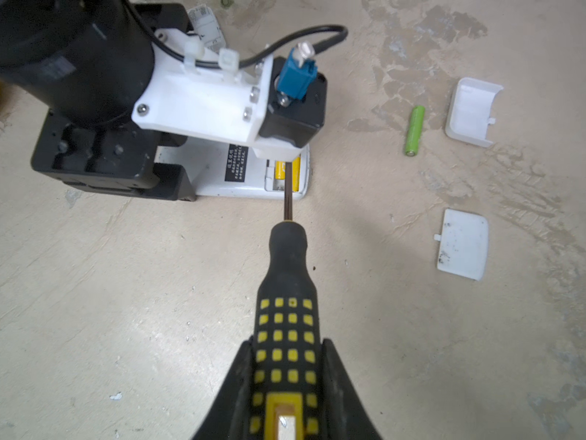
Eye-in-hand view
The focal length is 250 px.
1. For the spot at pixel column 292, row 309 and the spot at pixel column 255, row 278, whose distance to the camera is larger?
The spot at pixel column 255, row 278.
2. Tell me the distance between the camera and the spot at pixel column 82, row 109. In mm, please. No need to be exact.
Around 109mm.
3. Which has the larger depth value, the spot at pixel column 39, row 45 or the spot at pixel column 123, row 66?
The spot at pixel column 123, row 66.
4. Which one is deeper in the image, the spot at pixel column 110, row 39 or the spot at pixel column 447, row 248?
The spot at pixel column 447, row 248.
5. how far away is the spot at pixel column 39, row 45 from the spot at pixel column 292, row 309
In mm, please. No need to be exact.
Around 123mm.
